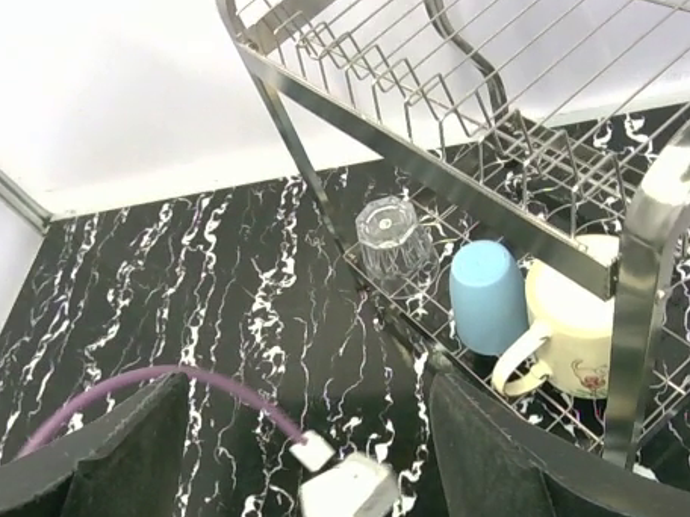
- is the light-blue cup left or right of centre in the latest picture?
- Right
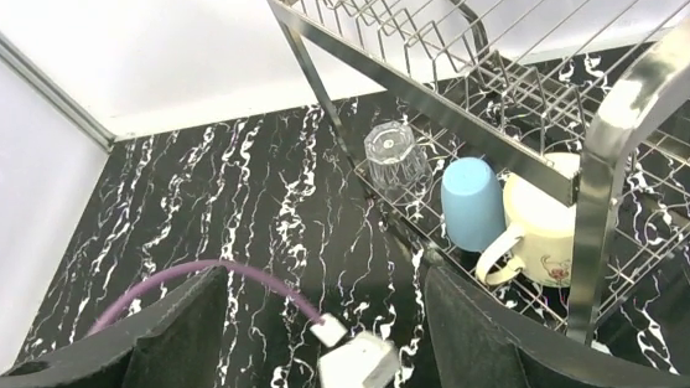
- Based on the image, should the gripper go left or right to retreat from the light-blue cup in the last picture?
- Left
